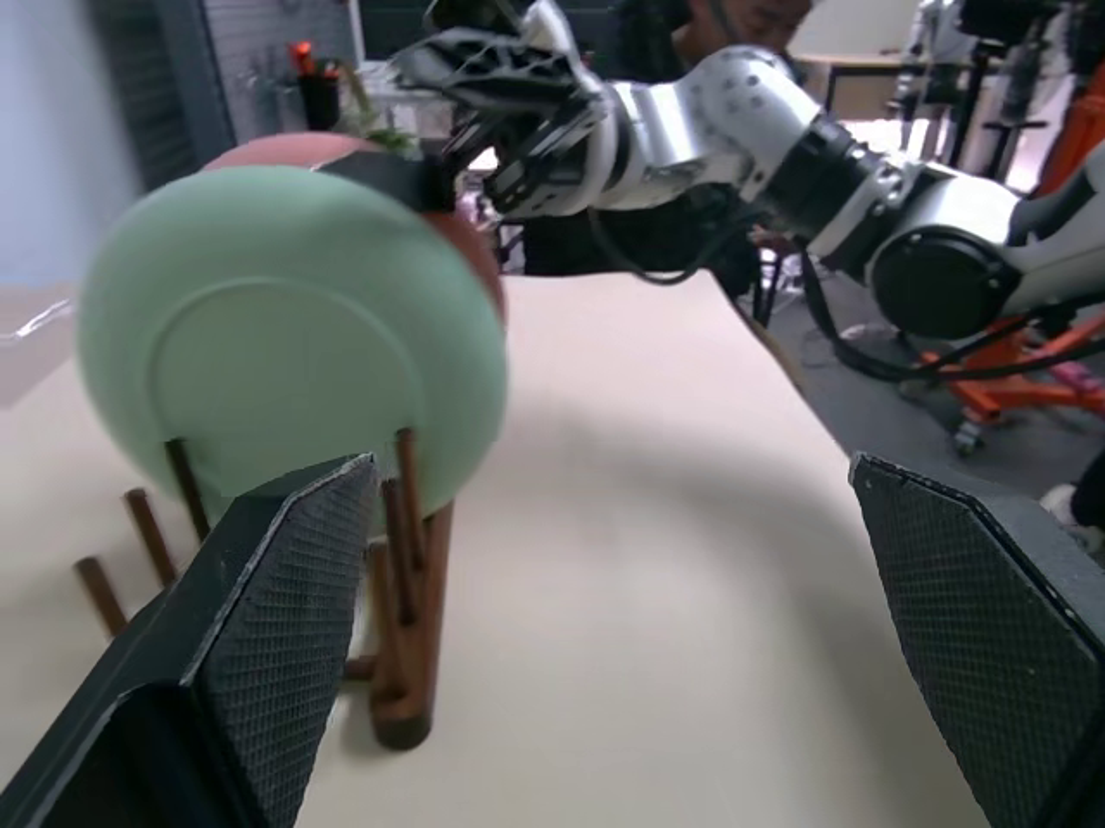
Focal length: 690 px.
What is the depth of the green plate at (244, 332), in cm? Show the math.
Actual span ≈ 17.3 cm
Endpoints: (80, 324), (502, 347)
Span in the image = √((502 − 80)² + (347 − 324)²) = 423 px
Distance from the camera = focal length × actual span / span in the image = 690 × 17.3 / 423 = 28.2 cm
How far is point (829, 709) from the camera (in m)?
0.287
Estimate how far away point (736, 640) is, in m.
0.320
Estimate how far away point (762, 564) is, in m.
0.364
